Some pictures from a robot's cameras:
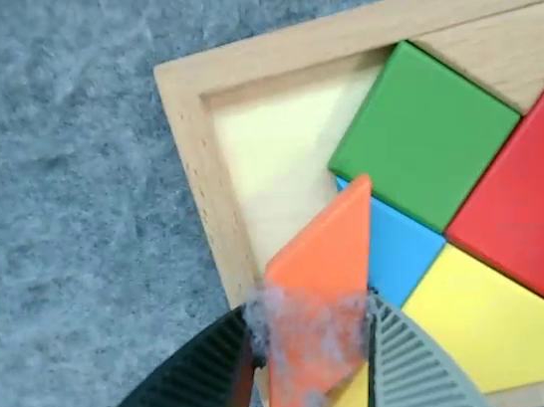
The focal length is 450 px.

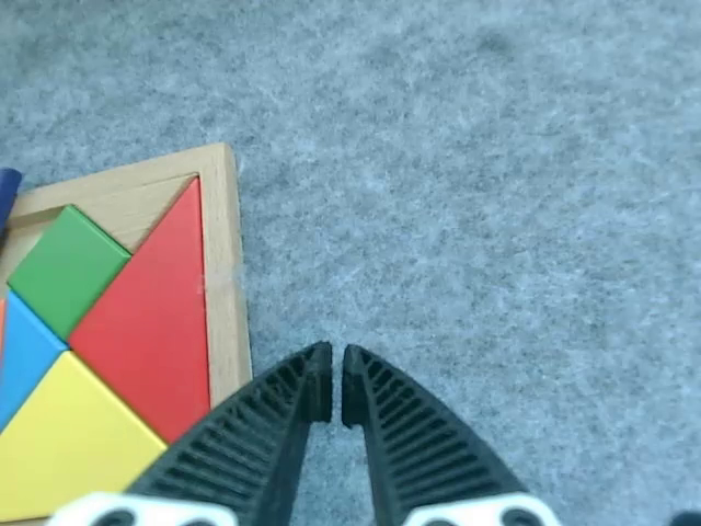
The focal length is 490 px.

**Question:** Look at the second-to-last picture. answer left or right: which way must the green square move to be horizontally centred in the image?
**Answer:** left

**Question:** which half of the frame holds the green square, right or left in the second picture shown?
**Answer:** left

